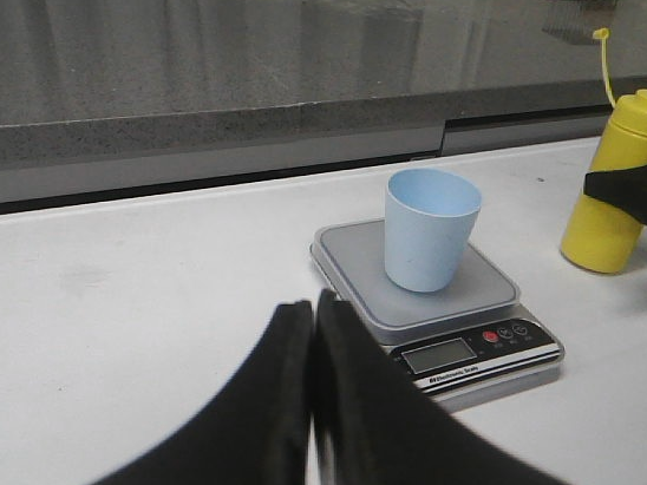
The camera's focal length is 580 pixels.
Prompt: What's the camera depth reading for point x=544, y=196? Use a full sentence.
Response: The camera sees point x=544, y=196 at a depth of 0.711 metres.

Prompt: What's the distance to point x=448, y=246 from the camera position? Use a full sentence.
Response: The camera is separated from point x=448, y=246 by 0.447 metres.

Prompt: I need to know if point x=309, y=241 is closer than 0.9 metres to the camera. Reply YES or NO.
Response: YES

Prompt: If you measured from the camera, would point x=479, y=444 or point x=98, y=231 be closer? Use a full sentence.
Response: Of point x=479, y=444 and point x=98, y=231, the one in front from the camera's view is point x=479, y=444.

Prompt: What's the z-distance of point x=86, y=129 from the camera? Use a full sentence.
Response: Measured from the camera, point x=86, y=129 is 0.561 metres away.

